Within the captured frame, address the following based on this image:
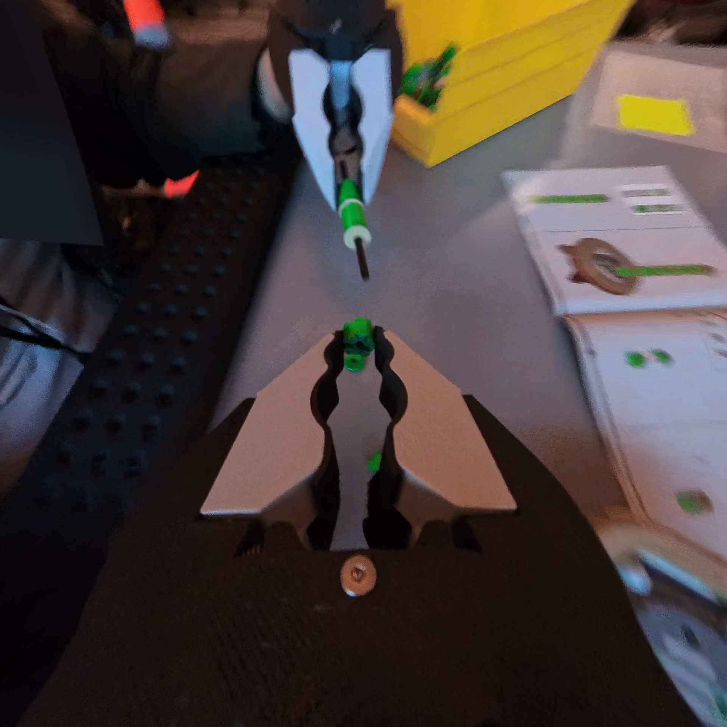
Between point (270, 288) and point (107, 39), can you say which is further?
point (107, 39)

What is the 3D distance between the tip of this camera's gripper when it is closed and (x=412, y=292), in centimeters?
13.1

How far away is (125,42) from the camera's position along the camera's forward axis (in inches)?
12.11

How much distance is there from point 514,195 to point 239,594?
390mm

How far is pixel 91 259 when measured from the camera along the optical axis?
0.948ft

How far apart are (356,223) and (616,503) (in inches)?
9.45

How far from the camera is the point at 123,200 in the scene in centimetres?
40.6

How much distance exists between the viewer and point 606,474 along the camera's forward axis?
19.7cm

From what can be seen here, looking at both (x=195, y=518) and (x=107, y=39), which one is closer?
(x=195, y=518)

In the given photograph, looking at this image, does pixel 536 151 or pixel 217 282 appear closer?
pixel 217 282

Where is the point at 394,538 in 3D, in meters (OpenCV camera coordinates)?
(0.019, 0.105, 0.183)

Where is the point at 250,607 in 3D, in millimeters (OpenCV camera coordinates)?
(-17, 37, 47)

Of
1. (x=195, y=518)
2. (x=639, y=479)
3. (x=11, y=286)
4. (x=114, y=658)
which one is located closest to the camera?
(x=114, y=658)

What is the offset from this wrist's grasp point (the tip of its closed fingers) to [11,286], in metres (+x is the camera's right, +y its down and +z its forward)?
(-0.271, -0.047, 0.083)

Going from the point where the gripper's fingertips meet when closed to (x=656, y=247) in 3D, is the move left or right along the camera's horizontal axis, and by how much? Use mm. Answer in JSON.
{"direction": "right", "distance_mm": 273}

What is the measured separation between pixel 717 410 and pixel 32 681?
0.42 meters

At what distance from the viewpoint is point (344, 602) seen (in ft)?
0.15

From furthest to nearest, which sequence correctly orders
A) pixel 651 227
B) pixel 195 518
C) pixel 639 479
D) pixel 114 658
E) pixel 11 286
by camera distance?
pixel 651 227, pixel 11 286, pixel 639 479, pixel 195 518, pixel 114 658

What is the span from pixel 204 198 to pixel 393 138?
22.7 centimetres

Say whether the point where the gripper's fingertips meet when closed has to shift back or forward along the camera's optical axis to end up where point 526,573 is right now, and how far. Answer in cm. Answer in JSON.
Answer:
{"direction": "back", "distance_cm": 10.0}

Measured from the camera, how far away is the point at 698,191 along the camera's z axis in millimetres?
319

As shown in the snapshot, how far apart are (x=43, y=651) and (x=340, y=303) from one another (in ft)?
0.85

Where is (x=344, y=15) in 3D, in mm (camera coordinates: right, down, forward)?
(-13, -234, 205)

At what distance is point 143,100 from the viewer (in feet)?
1.01

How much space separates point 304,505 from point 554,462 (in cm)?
19.5

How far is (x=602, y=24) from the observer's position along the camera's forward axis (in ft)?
1.08

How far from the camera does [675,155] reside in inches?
13.65
